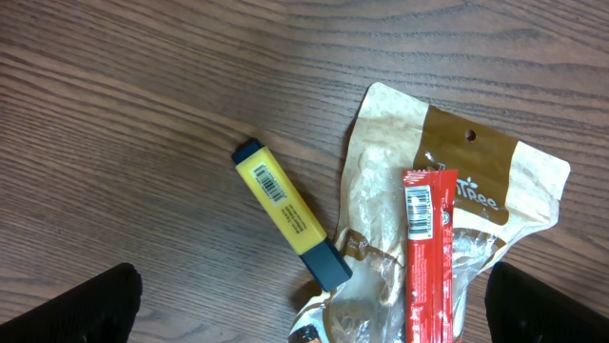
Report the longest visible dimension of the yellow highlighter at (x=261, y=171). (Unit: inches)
4.6 inches
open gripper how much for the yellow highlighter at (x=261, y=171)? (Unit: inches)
0.9 inches
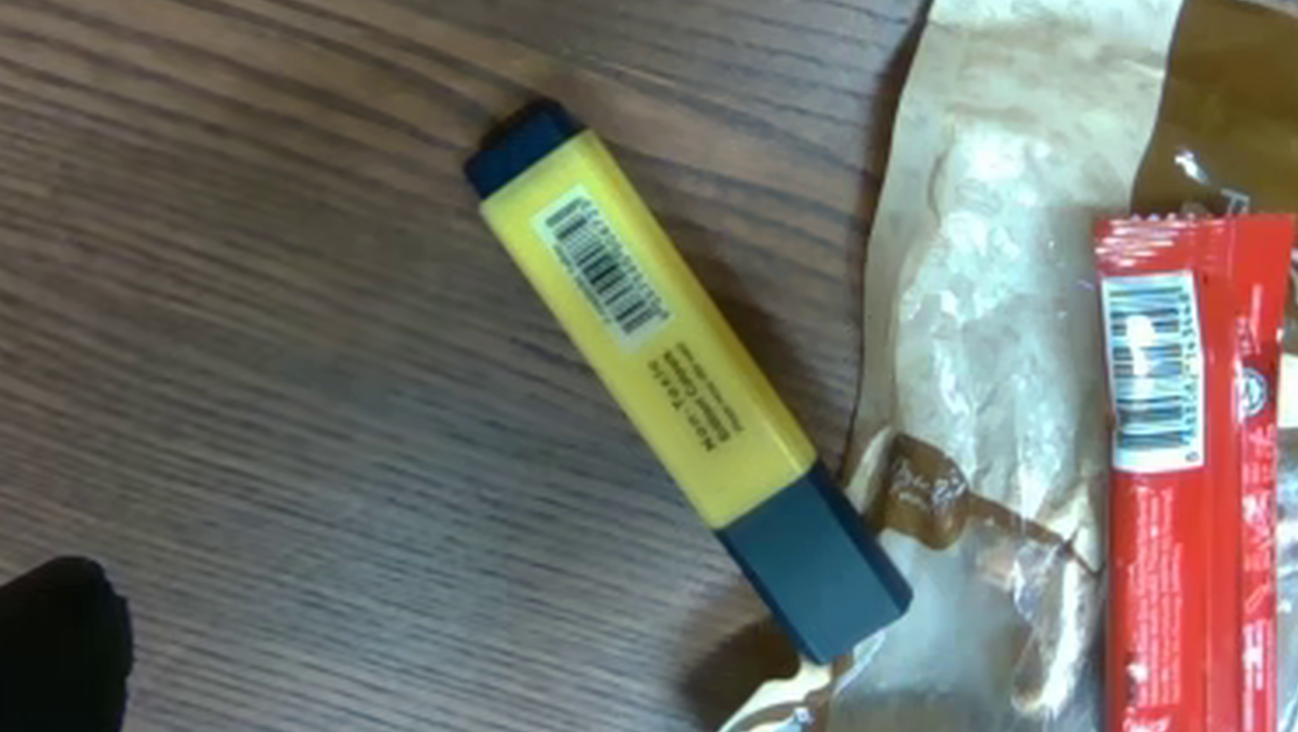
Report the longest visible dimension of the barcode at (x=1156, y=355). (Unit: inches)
1.2 inches
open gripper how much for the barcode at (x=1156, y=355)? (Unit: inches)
0.6 inches
